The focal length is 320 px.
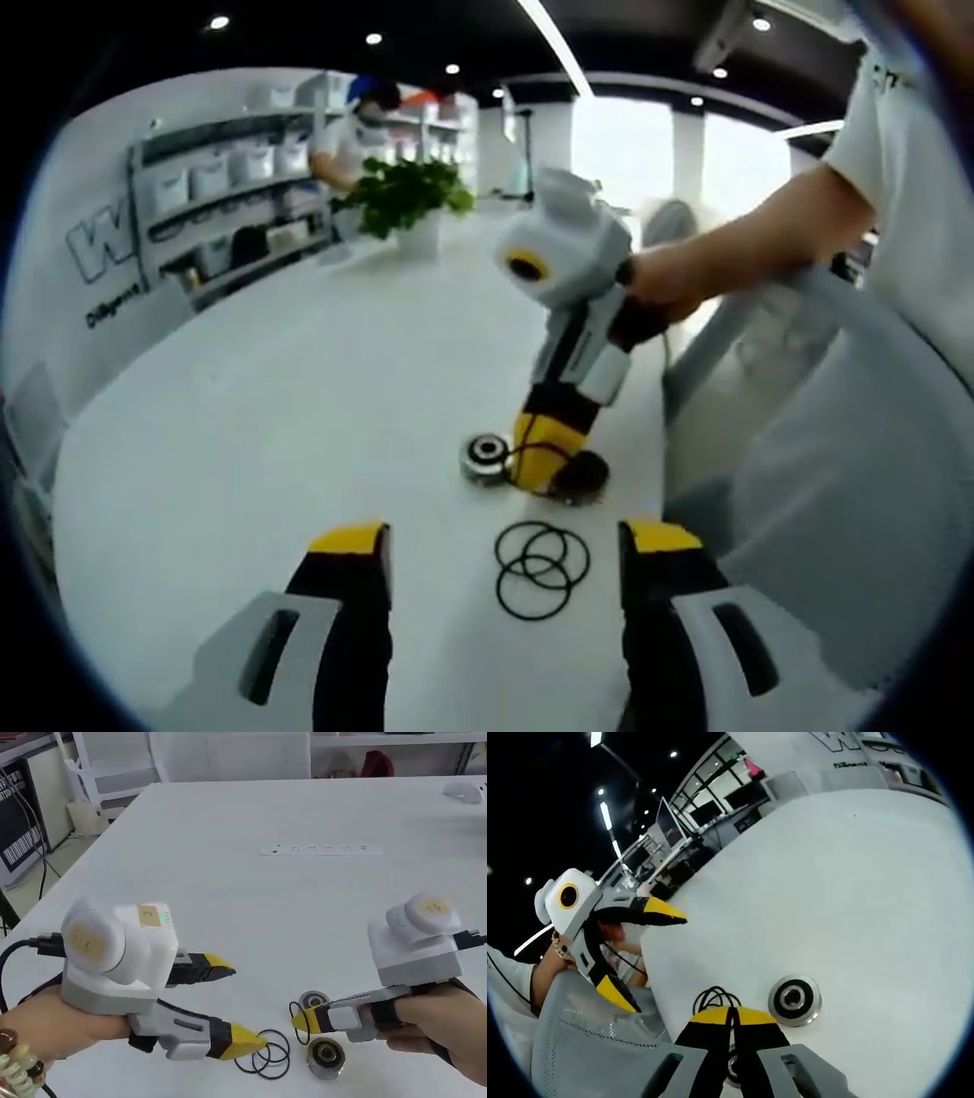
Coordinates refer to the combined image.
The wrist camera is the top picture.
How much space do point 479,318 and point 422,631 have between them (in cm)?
40.1

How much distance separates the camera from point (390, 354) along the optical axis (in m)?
0.39

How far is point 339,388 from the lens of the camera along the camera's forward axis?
334mm

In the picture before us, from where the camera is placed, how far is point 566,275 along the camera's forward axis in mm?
180

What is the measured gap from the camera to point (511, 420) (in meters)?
0.28

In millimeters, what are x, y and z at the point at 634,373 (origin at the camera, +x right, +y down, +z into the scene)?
(152, -3, 338)

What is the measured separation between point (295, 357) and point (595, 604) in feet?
1.49

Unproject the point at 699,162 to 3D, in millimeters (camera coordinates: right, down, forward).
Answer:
(2918, -3072, 3234)

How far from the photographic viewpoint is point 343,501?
0.21 meters

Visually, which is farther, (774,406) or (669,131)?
(669,131)

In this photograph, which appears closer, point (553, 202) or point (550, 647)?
point (550, 647)

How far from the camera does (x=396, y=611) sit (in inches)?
5.75

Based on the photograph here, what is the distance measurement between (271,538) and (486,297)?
1.539ft

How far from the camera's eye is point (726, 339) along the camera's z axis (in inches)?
10.45

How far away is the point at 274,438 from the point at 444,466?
18.4cm

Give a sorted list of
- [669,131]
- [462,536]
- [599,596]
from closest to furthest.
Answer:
[599,596] → [462,536] → [669,131]

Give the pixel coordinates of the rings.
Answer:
(537, 567)

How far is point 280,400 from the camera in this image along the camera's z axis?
0.32 m
